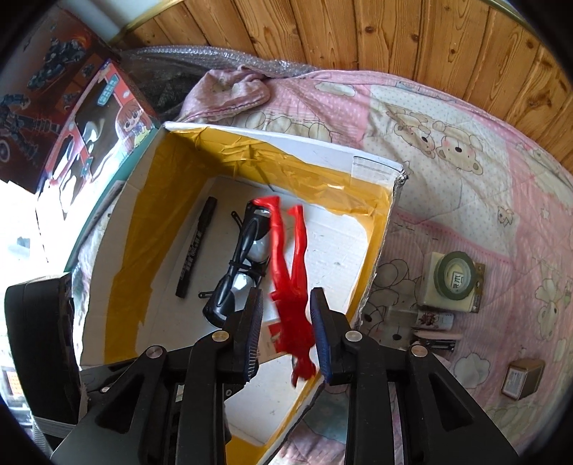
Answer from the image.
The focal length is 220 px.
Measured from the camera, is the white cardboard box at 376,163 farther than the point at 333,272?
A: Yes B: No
B: No
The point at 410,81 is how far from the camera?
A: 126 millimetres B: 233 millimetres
B: 233 millimetres
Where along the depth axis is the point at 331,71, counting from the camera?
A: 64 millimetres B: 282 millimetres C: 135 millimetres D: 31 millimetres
B: 282 millimetres
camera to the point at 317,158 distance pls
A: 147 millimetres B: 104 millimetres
A: 147 millimetres
